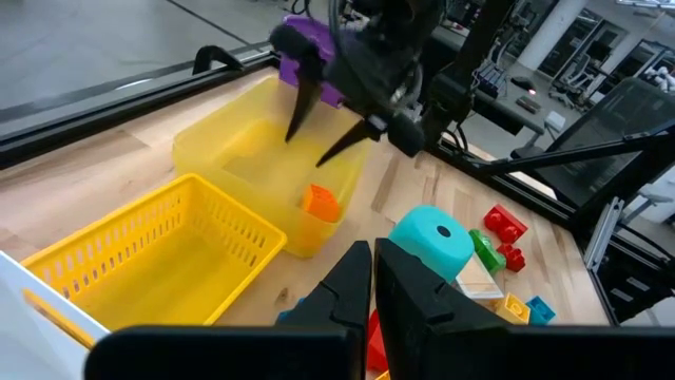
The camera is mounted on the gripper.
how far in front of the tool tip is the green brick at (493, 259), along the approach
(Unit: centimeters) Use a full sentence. Projected onto the approach axis, the distance from the fingertips to the green brick at (493, 259) comes to 31.4 cm.
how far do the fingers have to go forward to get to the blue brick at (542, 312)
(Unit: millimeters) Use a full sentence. To be level with the blue brick at (542, 312), the gripper must still advance 258 mm.
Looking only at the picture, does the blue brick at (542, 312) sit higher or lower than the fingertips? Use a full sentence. The blue brick at (542, 312) is lower in the picture.
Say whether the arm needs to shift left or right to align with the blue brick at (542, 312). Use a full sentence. To center on the blue brick at (542, 312), the arm must translate right.
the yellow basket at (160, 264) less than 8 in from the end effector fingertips No
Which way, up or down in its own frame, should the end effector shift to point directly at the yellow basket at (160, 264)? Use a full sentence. For pointing at the yellow basket at (160, 264), the required vertical shift in the gripper's frame is down.
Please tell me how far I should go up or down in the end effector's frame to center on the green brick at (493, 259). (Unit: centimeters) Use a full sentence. In the end effector's frame, the vertical correction needed to align with the green brick at (493, 259) is 18.9 cm down.
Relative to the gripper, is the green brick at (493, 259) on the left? No
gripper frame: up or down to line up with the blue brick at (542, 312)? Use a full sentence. In the gripper frame, pointing straight at the blue brick at (542, 312) requires the gripper to move down.
